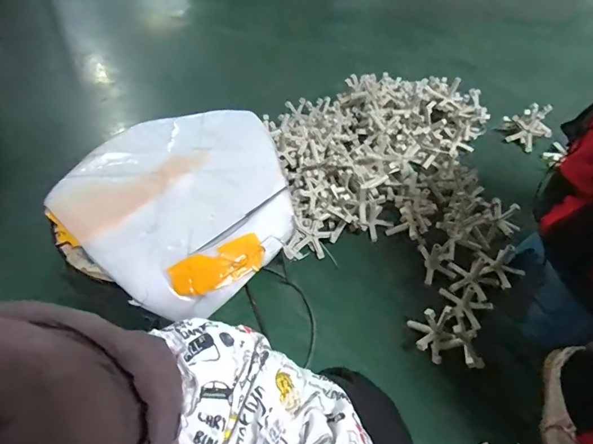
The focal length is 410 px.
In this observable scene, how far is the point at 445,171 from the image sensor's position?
1.041 m

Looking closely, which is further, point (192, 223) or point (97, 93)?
point (97, 93)

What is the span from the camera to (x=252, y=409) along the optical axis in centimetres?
28.4

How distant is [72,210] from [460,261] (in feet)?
2.648

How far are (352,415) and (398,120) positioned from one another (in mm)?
998

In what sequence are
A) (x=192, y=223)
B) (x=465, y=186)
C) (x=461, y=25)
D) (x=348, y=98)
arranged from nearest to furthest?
(x=192, y=223), (x=465, y=186), (x=348, y=98), (x=461, y=25)

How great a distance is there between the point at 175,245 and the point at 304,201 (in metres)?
0.567

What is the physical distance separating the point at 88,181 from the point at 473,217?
31.51 inches

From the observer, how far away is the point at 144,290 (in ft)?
1.431

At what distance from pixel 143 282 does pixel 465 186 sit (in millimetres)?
848

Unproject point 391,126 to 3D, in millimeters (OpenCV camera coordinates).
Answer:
(264, -266, 1132)

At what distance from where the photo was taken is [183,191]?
515 millimetres

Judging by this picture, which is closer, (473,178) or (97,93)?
(473,178)

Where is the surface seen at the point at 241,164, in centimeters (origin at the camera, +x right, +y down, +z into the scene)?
(-7.2, -7.5, 53.1)

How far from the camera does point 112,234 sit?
487 millimetres

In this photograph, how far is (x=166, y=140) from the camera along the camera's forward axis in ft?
1.925

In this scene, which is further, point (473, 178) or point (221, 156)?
point (473, 178)

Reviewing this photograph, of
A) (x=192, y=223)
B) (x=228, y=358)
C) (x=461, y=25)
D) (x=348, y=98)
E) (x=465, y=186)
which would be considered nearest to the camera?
(x=228, y=358)

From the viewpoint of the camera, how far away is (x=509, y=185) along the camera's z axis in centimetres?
109.7

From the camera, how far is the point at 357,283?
94.3 cm

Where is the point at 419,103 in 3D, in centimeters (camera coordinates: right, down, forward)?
(36.6, -35.4, 121.3)

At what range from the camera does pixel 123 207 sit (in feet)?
1.678

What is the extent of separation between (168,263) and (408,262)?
0.646 metres
